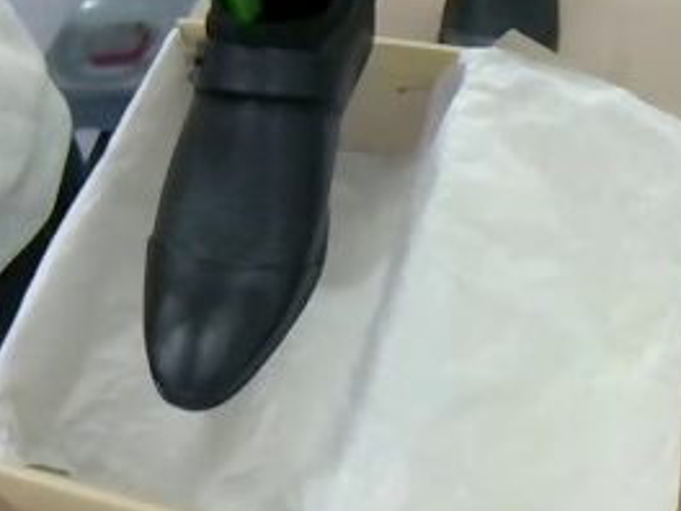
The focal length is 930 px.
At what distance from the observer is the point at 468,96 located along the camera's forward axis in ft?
1.86

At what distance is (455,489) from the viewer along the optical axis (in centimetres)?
46.1

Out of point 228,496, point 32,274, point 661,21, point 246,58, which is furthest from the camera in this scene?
point 32,274

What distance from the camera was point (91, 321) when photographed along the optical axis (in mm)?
602

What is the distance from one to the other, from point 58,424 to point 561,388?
0.32 meters

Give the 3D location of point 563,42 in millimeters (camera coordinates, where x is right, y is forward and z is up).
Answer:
(178, 738, 178)

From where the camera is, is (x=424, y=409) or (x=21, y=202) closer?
(x=424, y=409)

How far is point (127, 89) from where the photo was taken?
1521mm

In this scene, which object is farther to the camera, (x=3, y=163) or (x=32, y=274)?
(x=32, y=274)

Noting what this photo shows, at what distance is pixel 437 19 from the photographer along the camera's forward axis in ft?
2.51

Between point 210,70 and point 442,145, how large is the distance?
6.17 inches

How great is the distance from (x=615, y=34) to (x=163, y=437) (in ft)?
1.56

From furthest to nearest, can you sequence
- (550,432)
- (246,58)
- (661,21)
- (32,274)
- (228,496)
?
(32,274), (661,21), (228,496), (550,432), (246,58)

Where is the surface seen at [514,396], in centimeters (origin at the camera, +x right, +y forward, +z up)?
(9.5, 49.9, -7.6)

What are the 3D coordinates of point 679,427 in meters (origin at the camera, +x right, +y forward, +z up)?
(0.208, 0.538, -0.101)

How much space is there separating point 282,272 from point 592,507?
0.707 feet

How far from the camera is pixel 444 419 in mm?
477

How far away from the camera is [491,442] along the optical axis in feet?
1.58

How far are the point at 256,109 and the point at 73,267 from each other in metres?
0.19

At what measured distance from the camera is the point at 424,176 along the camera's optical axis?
55.8cm

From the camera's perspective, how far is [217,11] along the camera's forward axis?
48.2cm

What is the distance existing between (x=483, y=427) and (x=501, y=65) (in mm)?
231

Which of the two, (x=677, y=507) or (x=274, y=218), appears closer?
(x=274, y=218)
